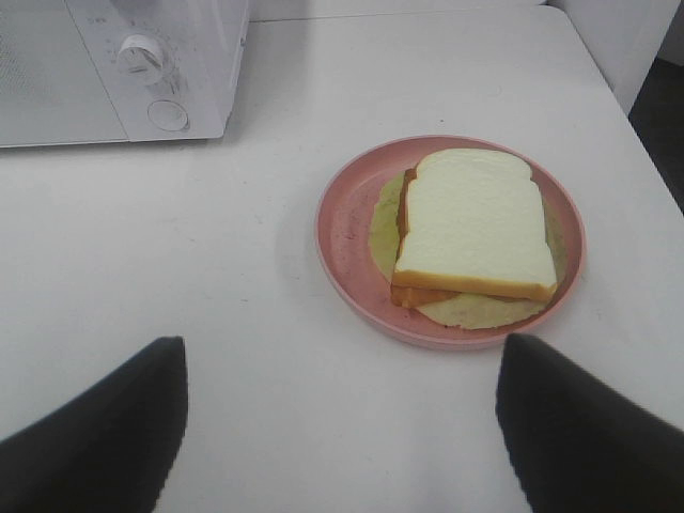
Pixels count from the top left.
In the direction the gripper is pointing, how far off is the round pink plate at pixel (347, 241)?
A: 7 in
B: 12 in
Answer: B
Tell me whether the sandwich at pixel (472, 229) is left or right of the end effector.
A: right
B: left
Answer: A
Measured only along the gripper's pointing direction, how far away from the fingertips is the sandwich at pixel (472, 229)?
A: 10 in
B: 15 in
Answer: A
